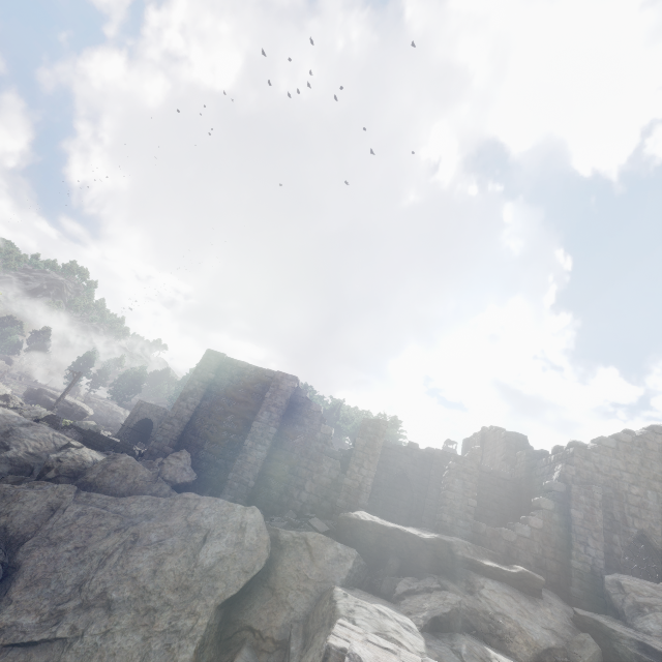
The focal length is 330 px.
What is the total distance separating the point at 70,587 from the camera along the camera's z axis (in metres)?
9.95

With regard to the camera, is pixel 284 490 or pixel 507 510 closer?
pixel 284 490

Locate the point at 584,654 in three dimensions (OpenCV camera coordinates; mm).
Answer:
(7384, 9399, 9625)

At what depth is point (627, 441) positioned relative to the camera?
1641 centimetres

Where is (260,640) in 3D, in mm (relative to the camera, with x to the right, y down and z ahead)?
(-1903, 8321, 8891)

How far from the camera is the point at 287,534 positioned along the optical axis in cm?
1145

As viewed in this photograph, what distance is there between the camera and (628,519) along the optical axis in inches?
584

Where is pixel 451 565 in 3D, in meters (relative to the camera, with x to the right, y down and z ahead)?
(4.36, 8.48, 11.98)

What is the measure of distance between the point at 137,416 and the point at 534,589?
38148 millimetres

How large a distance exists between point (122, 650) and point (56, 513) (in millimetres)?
6375

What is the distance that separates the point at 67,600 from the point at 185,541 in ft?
10.7

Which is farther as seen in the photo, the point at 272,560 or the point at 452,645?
the point at 272,560

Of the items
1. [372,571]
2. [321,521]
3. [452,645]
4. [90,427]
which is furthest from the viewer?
[90,427]

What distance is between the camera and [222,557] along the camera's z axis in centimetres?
1023

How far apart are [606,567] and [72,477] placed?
76.7 ft

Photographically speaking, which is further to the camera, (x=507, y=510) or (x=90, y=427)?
(x=90, y=427)

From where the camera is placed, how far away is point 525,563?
46.4ft

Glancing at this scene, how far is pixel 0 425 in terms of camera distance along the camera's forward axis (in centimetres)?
1909

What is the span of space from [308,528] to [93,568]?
7.04m

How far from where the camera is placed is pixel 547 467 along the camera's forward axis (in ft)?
60.2

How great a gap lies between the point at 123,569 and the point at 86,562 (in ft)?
4.84

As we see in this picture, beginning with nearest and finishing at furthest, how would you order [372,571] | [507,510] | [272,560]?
[272,560] < [372,571] < [507,510]

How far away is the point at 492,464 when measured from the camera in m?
26.6
